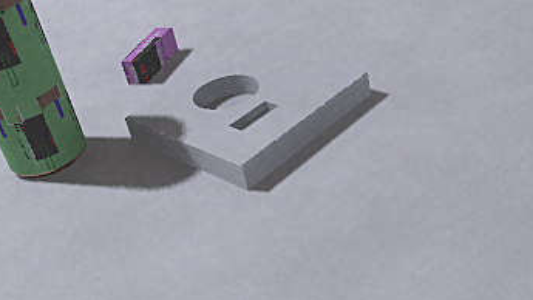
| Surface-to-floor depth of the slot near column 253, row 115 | 0.006 metres |
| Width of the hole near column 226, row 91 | 0.047 metres |
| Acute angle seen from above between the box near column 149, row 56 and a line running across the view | 71 degrees |
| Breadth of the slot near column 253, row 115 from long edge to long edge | 0.013 metres |
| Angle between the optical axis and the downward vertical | 57 degrees |
